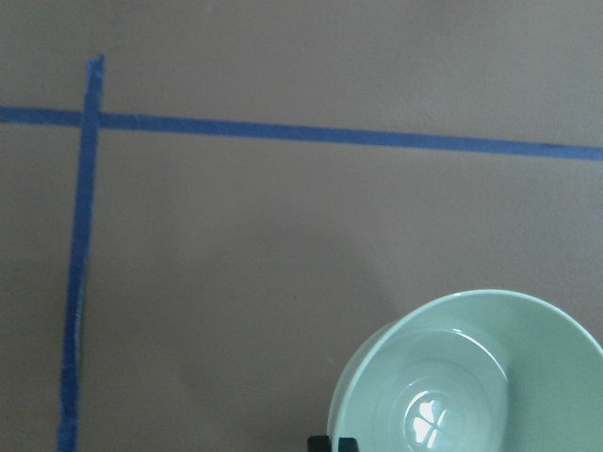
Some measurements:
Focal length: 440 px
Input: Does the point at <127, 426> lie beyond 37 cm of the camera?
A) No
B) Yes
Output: A) No
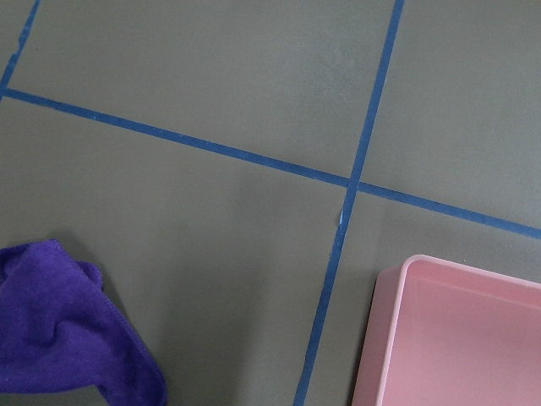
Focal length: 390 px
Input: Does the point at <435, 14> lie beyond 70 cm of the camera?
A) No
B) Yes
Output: A) No
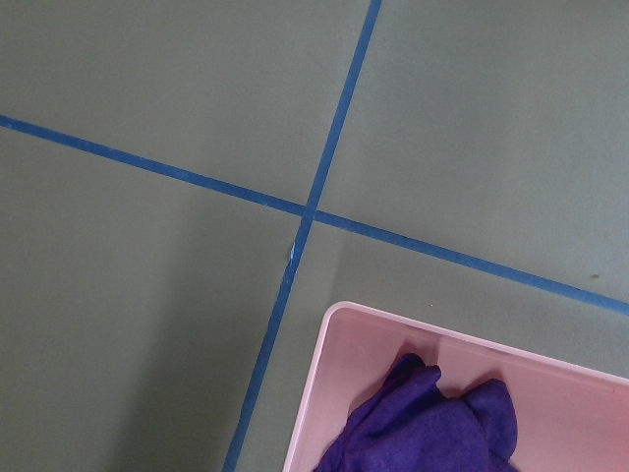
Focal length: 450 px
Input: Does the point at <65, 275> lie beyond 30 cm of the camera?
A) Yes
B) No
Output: A) Yes
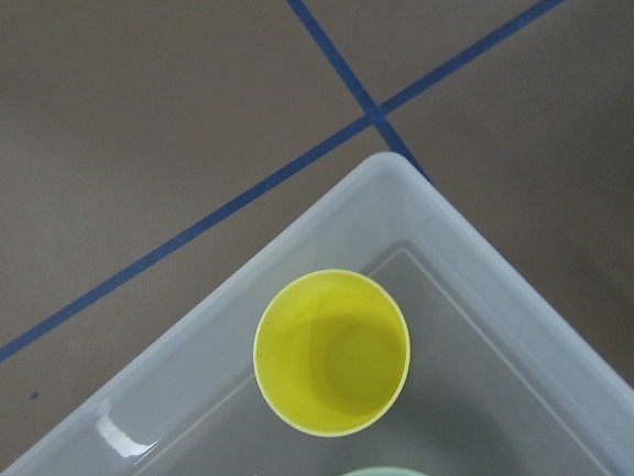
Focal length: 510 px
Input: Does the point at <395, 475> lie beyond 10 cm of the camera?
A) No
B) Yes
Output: B) Yes
